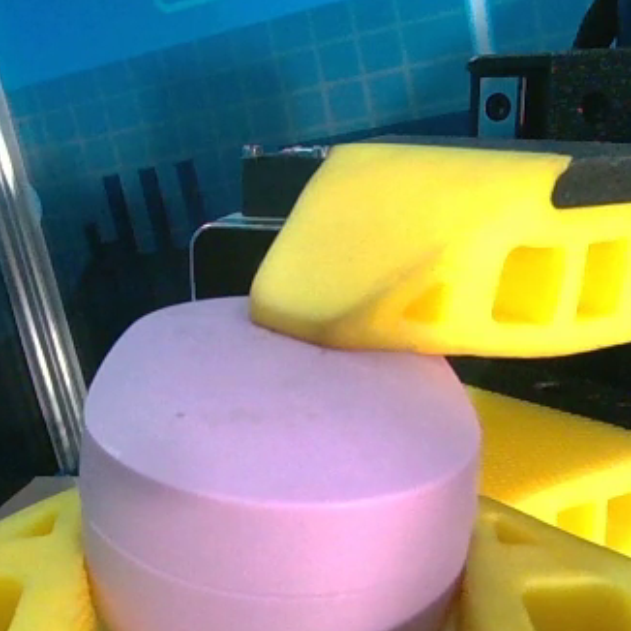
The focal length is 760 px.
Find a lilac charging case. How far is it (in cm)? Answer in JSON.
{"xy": [277, 484], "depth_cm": 5.9}
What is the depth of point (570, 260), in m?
0.087
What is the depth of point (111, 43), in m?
0.725
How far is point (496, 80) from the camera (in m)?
0.157
